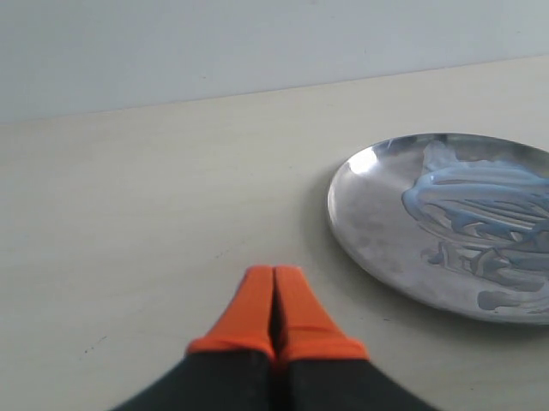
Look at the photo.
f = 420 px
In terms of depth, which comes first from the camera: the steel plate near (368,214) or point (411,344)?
Point (411,344), it seems.

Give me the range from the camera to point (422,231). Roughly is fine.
Around 37 centimetres.

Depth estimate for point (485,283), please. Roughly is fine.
About 32 centimetres from the camera.

